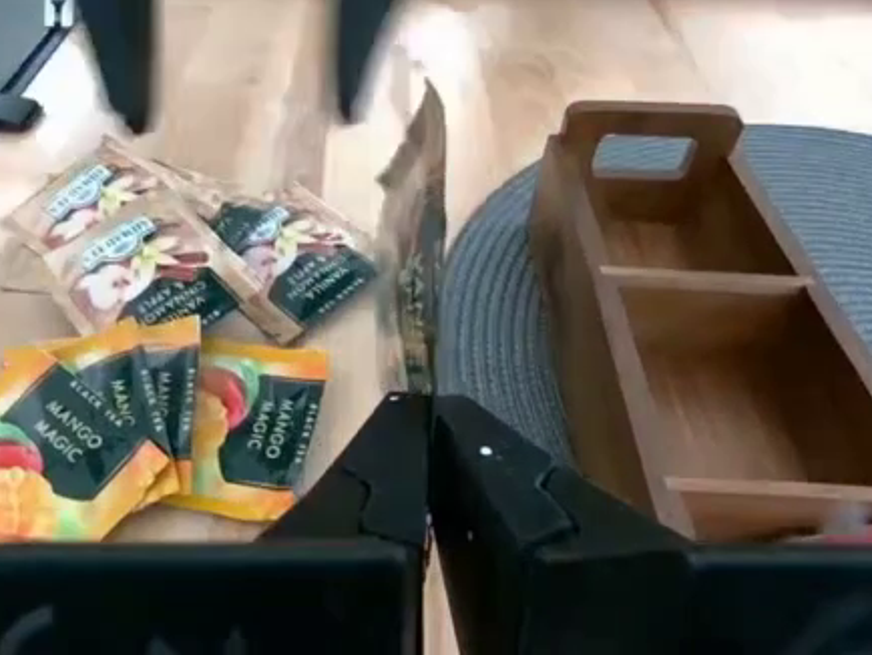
<question>Please tell me the depth of the wooden tray as seen from the camera.
(A) 9 inches (B) 17 inches</question>
<answer>A</answer>
<question>How far does the orange-yellow mango tea packet near (x=262, y=382) lie from the point of view of this shot?
(A) 18 inches (B) 9 inches (C) 36 inches</question>
<answer>B</answer>
<question>Does the orange-yellow mango tea packet near (x=262, y=382) measure less than 1 inch from side to side?
(A) Yes (B) No</question>
<answer>B</answer>
